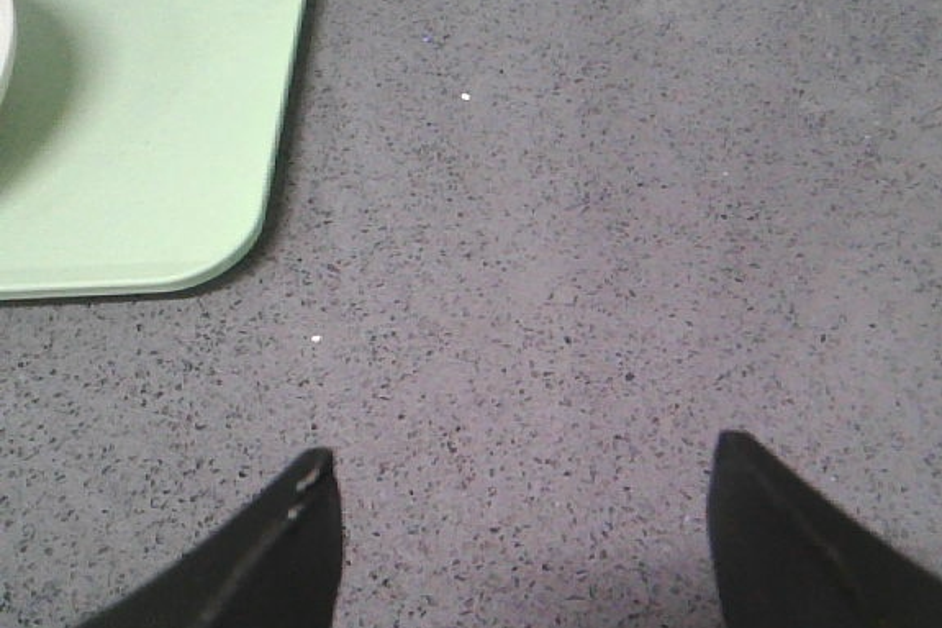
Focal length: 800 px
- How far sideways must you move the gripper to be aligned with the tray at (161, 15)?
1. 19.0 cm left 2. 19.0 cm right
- 1
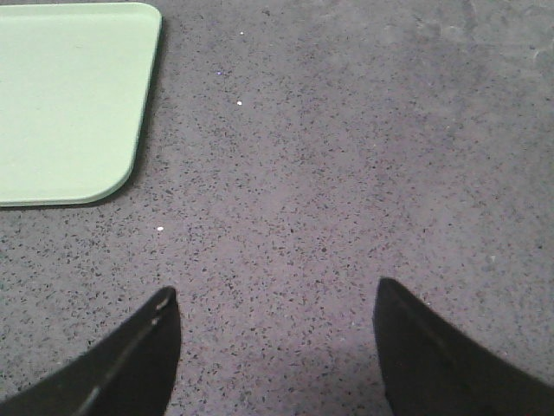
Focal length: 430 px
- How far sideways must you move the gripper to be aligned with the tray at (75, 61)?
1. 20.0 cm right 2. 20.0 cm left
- 2
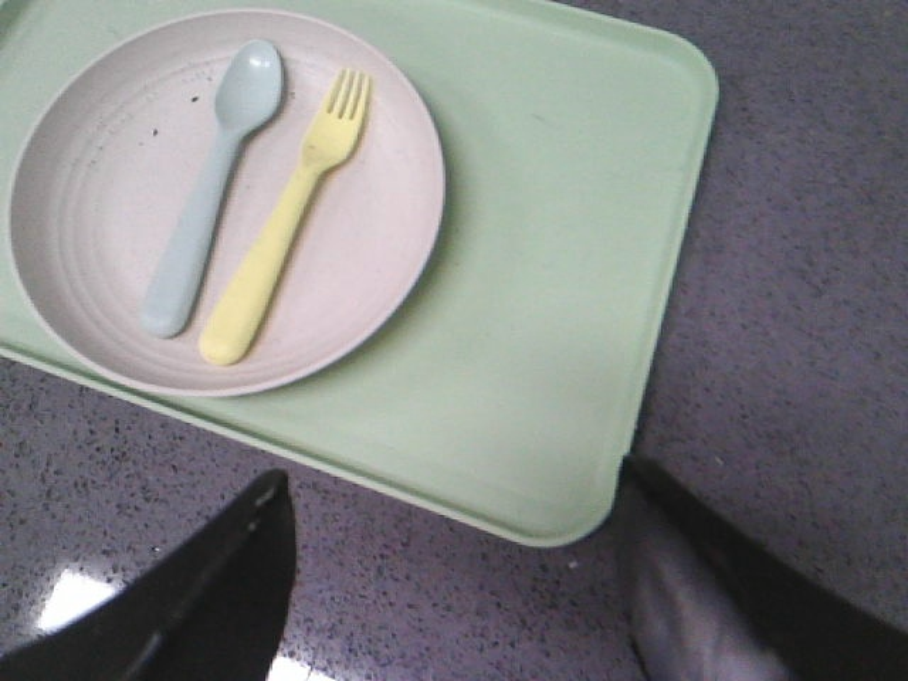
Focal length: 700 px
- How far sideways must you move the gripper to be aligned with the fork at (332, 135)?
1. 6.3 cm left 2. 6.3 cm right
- 1
